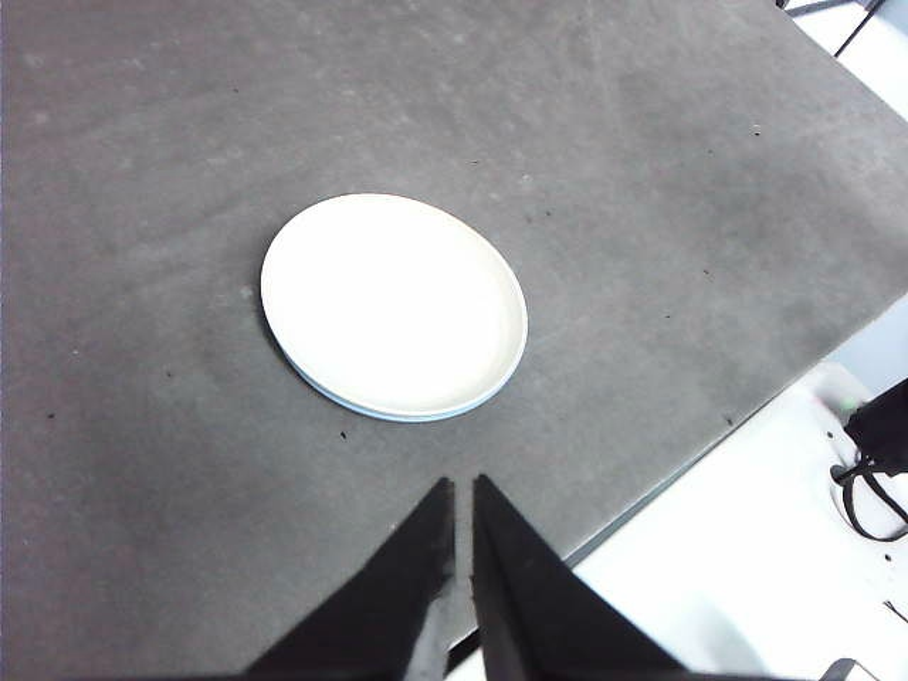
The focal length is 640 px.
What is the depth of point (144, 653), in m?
0.355
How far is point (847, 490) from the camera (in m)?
0.529
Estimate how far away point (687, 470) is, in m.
0.509
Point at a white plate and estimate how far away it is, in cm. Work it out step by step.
Location: (395, 308)
Edges: (271, 247), (514, 368)
Size in the image = sqrt((514 - 271)^2 + (368 - 247)^2) = 271 px
True size ≈ 20.9 cm
Distance = focal length * true size / size in the image = 640 * 20.9 / 271 = 49.4 cm
